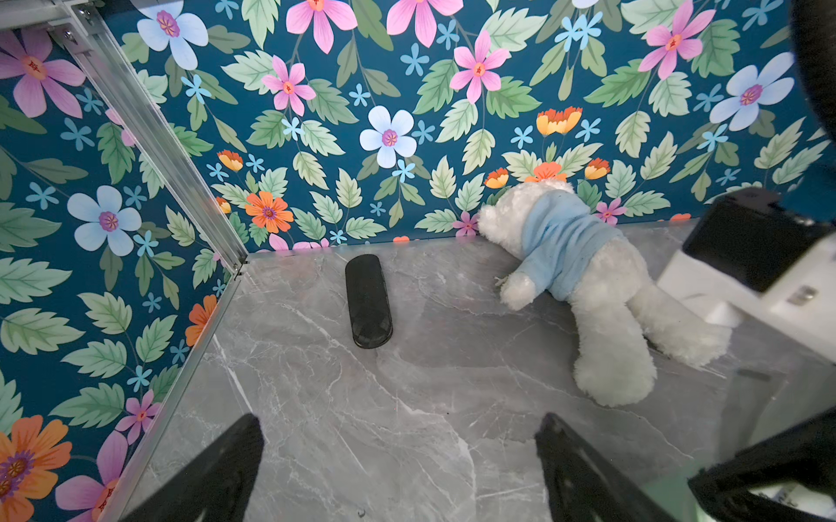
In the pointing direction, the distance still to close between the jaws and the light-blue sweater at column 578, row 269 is 24.7 centimetres.
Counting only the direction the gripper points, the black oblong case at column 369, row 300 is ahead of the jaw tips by 29.7 centimetres.
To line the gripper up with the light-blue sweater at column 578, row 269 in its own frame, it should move 21.0 centimetres right and 7.6 centimetres down.
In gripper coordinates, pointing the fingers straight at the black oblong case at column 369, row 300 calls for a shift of 5.1 centimetres left and 15.2 centimetres down.
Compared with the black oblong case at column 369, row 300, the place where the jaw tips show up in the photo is lower.
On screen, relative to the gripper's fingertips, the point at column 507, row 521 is lower.
